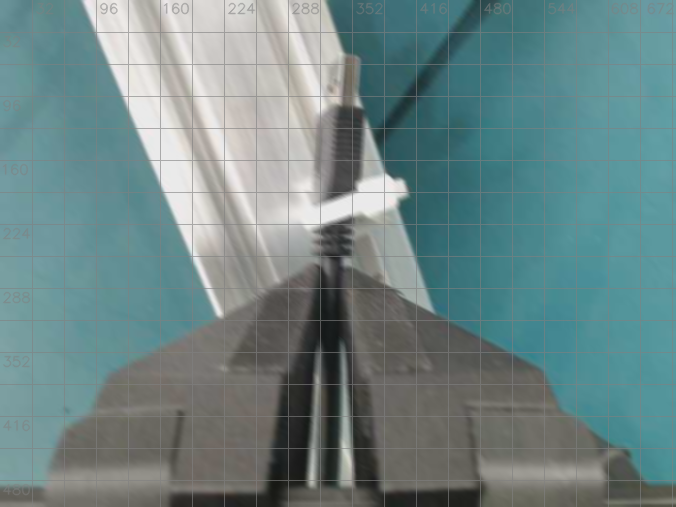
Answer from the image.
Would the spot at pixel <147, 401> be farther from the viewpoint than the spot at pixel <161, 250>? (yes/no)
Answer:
no
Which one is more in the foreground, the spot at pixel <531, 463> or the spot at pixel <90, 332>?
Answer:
the spot at pixel <531, 463>
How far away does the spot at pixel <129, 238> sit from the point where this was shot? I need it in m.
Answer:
approx. 0.209 m
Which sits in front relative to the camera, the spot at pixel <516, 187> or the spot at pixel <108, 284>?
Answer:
the spot at pixel <108, 284>
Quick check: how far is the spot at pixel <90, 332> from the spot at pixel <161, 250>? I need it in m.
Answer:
approx. 0.033 m
